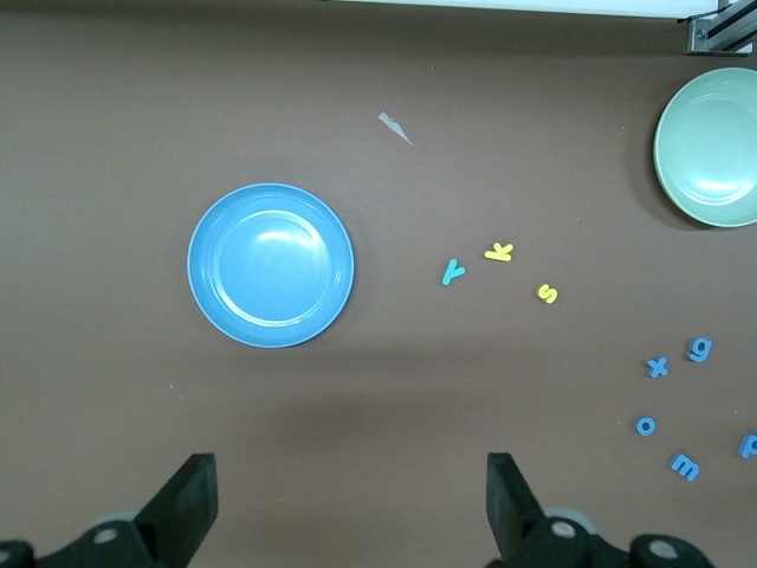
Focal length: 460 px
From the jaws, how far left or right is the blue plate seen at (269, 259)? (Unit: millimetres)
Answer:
130 mm to the left
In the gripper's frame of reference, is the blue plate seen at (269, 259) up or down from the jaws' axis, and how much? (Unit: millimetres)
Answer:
63 mm up
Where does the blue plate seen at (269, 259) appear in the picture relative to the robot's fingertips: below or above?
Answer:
above
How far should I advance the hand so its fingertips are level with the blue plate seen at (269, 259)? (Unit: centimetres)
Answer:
40.9 cm
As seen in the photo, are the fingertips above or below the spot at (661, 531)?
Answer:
above
